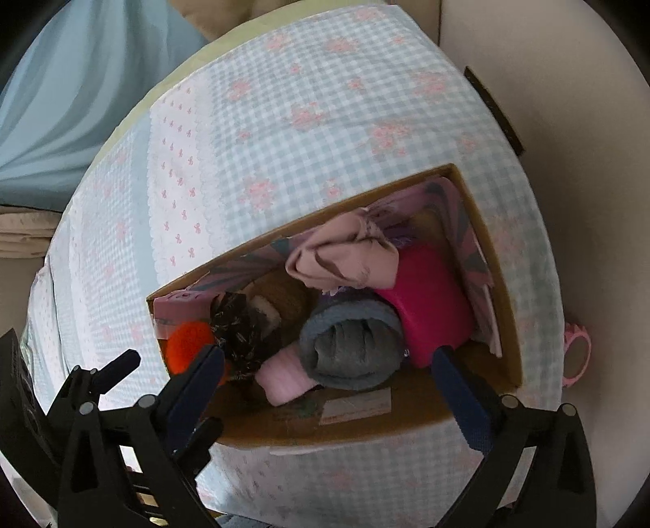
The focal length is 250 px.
The depth offset of the surface at [247, 156] relative to the surface at [419, 270] is 98 millimeters.
Looking through the camera, the surface at [495, 375] is about 140 millimeters away.
The distance from the camera to the surface at [479, 317] comes out to 174 millimeters.
